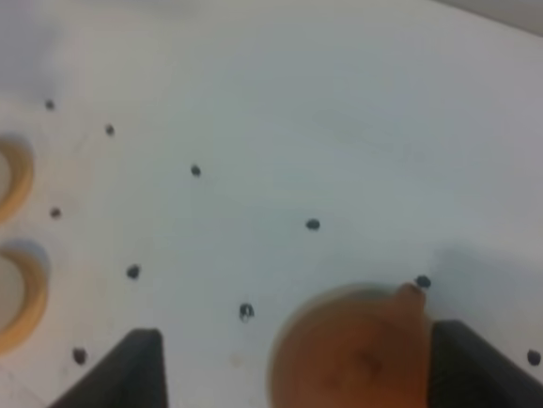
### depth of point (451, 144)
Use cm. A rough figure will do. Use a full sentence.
The distance from the camera to point (451, 144) is 38 cm.

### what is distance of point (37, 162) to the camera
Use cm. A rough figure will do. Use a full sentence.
From the lens, point (37, 162) is about 42 cm away.

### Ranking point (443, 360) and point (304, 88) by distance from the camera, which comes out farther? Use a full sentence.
Comparing how far point (443, 360) and point (304, 88) are from the camera, the farther is point (304, 88).

